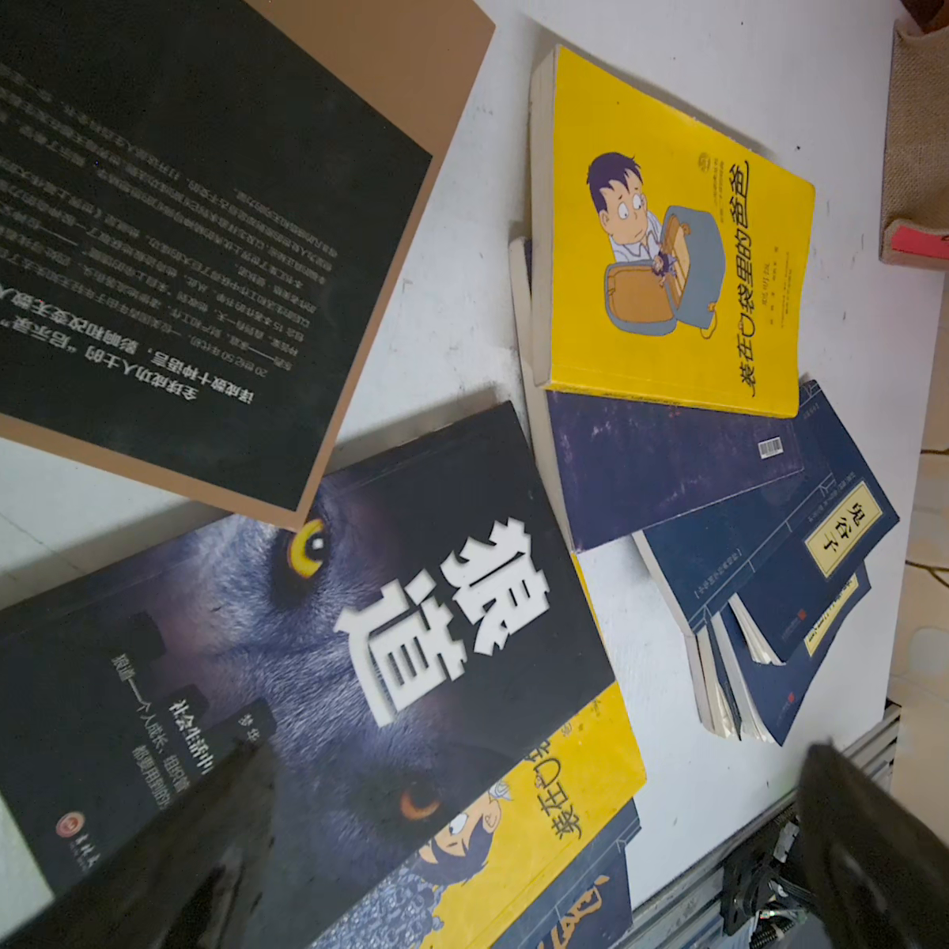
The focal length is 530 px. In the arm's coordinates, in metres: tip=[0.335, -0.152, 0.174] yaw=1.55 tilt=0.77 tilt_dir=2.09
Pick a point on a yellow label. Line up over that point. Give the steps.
Yellow label: pixel (858, 512)
Spot straight below the gripper: (302, 580)
Offset right in the picture ≈ 0.406 m
Offset up in the picture ≈ -0.016 m, ignoring height (the point only appears above the landing spot because of the viewpoint)
Picture right, in the arm's axes = (cos(yaw), sin(yaw)) = (cos(1.55), sin(1.55)) = (0.021, 1.000)
Picture up, in the arm's axes = (-sin(yaw), cos(yaw)) = (-1.000, 0.021)
Move = offset right × picture right + offset up × picture up = 0.406 × (0.021, 1.000) + (-0.016) × (-1.000, 0.021) = (0.025, 0.406) m
Target = tip + move = (0.335, -0.152) + (0.025, 0.406) = (0.360, 0.254) m
Distance to move = √(0.025² + 0.406²) = 0.407 m
Already lined up (within 0.02 m)? 0.407 ≥ 0.02, so no
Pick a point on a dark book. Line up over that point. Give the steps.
Dark book: pixel (99, 222)
Spot straight below the gripper: (302, 580)
Offset right in the picture ≈ -0.053 m
Offset up in the picture ≈ 0.114 m
Picture right, in the arm's axes = (cos(yaw), sin(yaw)) = (cos(1.55), sin(1.55)) = (0.021, 1.000)
Picture up, in the arm's axes = (-sin(yaw), cos(yaw)) = (-1.000, 0.021)
Move = offset right × picture right + offset up × picture up = -0.053 × (0.021, 1.000) + 0.114 × (-1.000, 0.021) = (-0.115, -0.051) m
Target = tip + move = (0.335, -0.152) + (-0.115, -0.051) = (0.220, -0.203) m
Distance to move = √((-0.115)² + (-0.051)²) = 0.126 m
Already lined up (within 0.02 m)? 0.126 ≥ 0.02, so no
